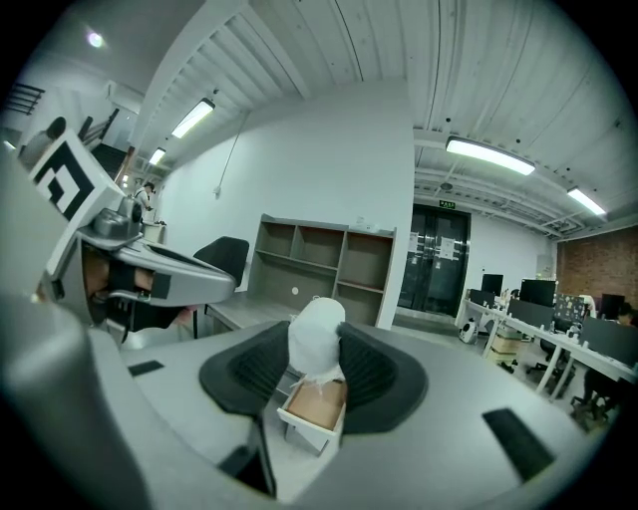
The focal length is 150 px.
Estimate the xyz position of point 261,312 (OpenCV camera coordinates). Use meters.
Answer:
(-0.329, 0.358, 0.814)

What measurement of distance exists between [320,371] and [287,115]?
1954mm

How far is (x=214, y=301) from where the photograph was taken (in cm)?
11.2

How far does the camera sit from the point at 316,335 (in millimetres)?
99

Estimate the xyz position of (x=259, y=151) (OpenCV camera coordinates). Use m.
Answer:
(-0.602, -1.036, 1.331)

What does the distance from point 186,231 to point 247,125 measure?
5.778 ft

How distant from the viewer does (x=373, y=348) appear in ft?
0.214

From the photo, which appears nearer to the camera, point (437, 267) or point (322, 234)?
point (322, 234)

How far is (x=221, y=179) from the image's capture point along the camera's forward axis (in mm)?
1559

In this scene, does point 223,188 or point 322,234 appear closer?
point 322,234

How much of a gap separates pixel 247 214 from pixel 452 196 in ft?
11.815

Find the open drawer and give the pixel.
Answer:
(317, 405)

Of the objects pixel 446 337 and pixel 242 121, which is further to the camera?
pixel 446 337

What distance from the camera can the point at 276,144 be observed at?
4.085 feet

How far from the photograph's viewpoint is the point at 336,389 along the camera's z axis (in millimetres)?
478

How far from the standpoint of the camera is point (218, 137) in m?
1.808

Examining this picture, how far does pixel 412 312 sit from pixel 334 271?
302.9cm

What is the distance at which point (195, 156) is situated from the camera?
2108 millimetres
